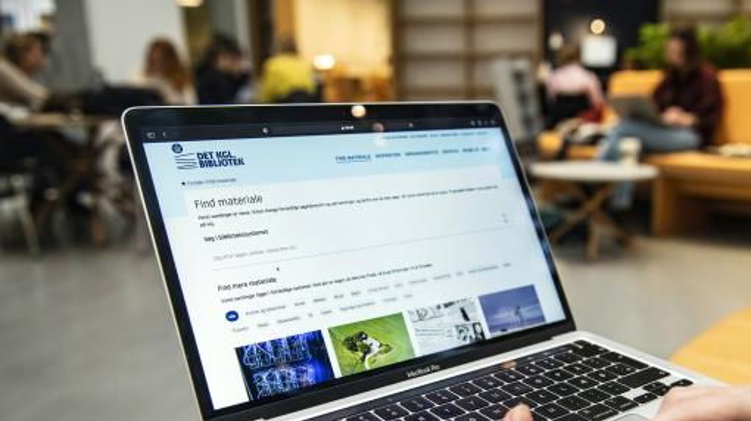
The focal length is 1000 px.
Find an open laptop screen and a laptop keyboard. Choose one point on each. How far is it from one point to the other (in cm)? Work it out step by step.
Open laptop screen: at (346, 249), depth ≈ 69.7 cm
Laptop keyboard: at (483, 407), depth ≈ 64.9 cm
Offset in the image plane ≈ 14.1 cm
Depth offset = 69.7 − 64.9 = 4.8 cm
Total distance = √(offset in the image plane² + depth offset²) = √(14.1² + 4.8²) = 14.9 cm
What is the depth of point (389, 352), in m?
0.693
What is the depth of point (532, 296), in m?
0.776
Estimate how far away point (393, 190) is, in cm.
73.1
